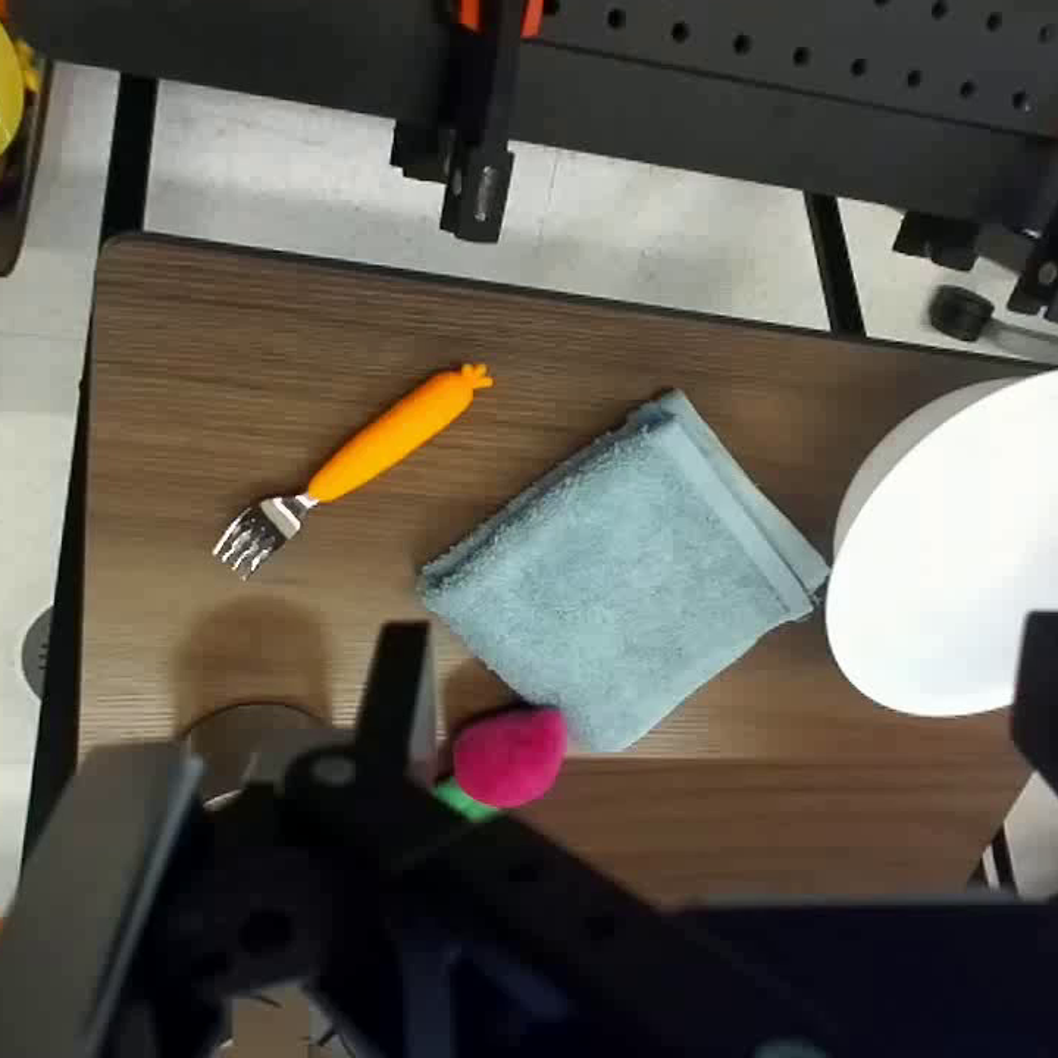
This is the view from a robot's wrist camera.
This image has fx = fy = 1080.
Measured from the camera, the folded teal-grey terry towel at column 626, row 578 is 567 millimeters away.
Measured from the camera, the radish-like pink toy at column 509, row 758 is 597 millimeters away.
Measured from the camera, the white bowl at column 1014, row 545 is 611 millimeters away.
